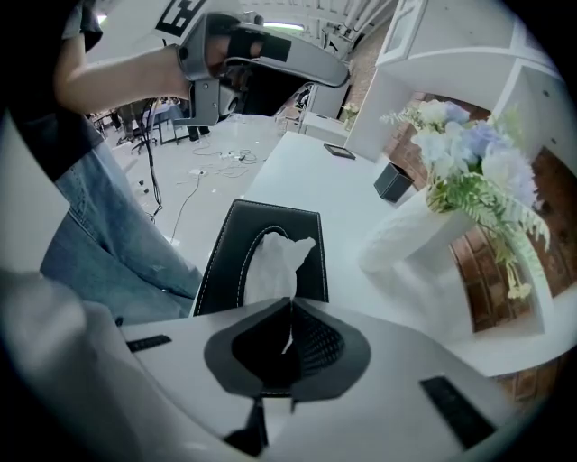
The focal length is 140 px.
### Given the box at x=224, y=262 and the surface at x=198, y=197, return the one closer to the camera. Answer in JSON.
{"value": "box at x=224, y=262"}

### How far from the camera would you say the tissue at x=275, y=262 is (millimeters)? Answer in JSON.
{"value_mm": 128}

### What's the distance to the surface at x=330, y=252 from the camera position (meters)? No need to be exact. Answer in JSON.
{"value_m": 0.27}

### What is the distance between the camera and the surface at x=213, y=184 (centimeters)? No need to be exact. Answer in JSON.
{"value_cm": 118}

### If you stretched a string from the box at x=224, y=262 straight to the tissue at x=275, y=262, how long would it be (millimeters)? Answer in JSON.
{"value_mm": 50}

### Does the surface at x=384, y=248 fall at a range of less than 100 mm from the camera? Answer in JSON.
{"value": false}

